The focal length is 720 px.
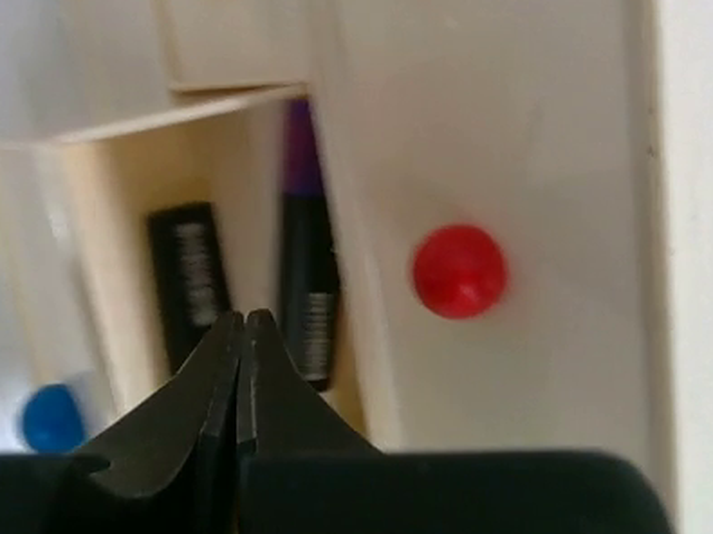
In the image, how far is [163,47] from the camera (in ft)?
0.707

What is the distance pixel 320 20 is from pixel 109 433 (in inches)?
4.18

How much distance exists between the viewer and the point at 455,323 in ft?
0.517

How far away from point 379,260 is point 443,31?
5.7 cm

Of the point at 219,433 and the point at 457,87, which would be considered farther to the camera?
the point at 457,87

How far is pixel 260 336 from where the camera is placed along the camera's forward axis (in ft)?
0.413

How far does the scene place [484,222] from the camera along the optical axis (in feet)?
0.462

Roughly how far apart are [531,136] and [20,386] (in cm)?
24.3

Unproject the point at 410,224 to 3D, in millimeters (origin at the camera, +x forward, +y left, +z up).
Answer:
(157, -11, 9)

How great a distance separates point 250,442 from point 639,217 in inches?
2.82

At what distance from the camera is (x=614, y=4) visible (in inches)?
4.19

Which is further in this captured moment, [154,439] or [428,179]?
[428,179]

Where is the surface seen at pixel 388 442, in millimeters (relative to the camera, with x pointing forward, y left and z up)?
(193, -8, -46)

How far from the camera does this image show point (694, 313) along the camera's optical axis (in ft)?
0.404

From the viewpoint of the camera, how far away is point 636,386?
0.420 ft

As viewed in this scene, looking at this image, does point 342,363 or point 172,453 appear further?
point 342,363

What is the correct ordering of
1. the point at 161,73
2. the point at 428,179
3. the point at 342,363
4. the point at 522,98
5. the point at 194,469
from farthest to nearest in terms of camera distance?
the point at 161,73
the point at 342,363
the point at 428,179
the point at 522,98
the point at 194,469

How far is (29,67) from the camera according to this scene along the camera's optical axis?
26.4cm

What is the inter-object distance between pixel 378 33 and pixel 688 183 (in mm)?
65

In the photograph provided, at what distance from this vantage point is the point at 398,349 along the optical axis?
0.580 feet

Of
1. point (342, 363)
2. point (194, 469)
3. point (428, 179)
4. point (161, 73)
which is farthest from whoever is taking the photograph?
point (161, 73)

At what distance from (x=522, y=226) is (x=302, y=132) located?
63 millimetres

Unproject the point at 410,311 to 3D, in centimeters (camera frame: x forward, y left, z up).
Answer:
(16.8, -1.2, -1.0)
